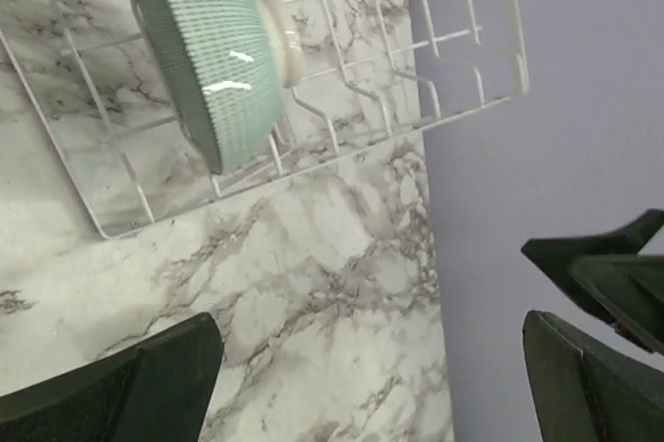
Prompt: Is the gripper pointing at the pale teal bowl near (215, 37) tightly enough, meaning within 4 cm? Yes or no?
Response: No

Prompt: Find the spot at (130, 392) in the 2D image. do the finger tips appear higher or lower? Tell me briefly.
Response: The finger tips are higher in the 2D image.

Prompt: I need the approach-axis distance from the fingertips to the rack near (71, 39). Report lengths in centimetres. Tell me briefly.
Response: 19.4 cm forward.

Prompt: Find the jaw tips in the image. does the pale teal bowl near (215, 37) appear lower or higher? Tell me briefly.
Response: The pale teal bowl near (215, 37) is higher in the image.

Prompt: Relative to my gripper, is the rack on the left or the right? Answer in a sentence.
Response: The answer is left.

